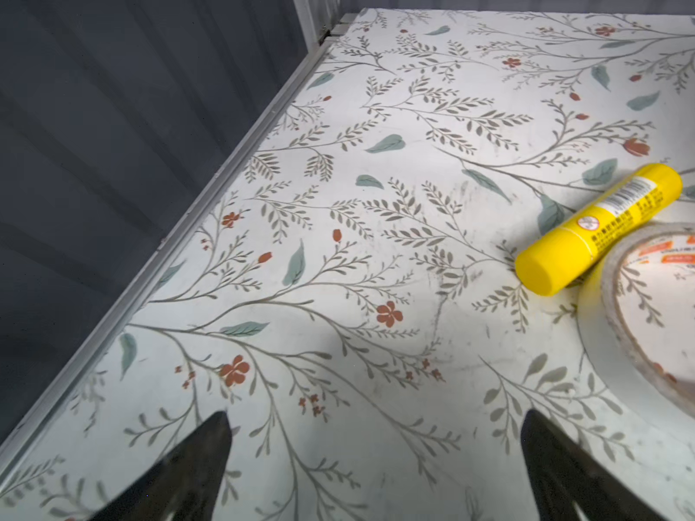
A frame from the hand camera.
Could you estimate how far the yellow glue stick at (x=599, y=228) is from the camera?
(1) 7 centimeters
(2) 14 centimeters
2
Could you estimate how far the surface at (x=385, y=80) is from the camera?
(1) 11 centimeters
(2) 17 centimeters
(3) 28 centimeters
3
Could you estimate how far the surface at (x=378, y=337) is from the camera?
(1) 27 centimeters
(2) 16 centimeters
2
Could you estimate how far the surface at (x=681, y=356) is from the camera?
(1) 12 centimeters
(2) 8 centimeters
1
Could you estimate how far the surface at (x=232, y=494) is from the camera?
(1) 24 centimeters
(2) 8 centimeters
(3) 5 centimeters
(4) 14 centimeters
4
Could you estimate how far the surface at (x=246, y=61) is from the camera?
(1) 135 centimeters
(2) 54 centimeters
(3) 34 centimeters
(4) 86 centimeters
3
